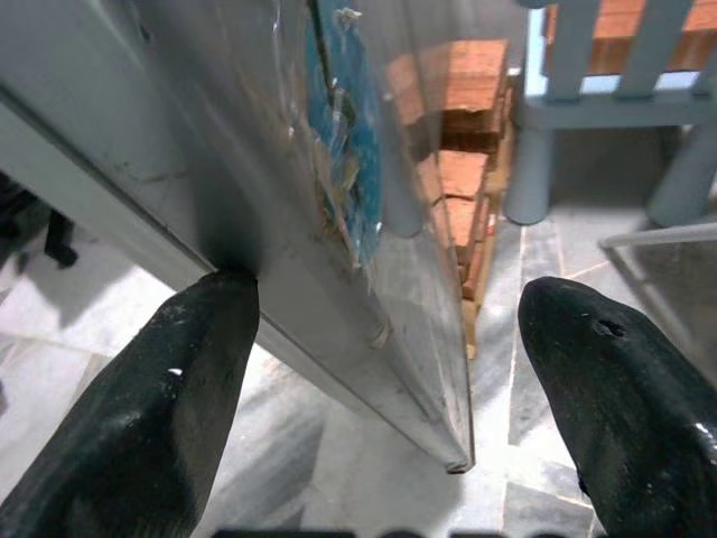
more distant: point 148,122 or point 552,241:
Point 552,241.
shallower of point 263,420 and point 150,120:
Point 150,120.
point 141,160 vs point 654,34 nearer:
Point 141,160.
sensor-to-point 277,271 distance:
99 mm.
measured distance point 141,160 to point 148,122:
7 mm.
